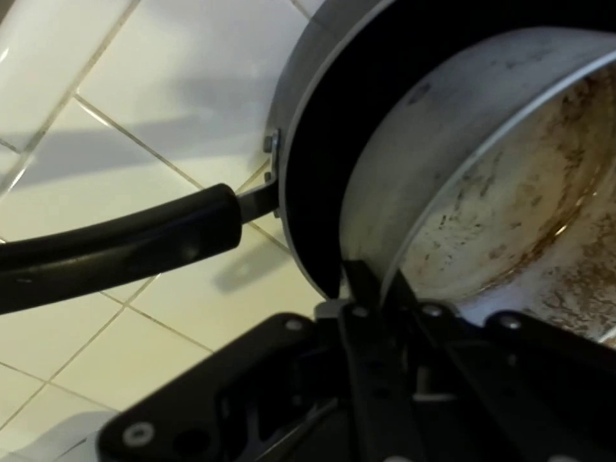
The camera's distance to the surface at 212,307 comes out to 0.348 m.
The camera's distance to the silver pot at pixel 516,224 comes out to 0.227 m.
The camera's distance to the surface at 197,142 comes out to 0.271 m.
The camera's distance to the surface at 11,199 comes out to 0.277 m.
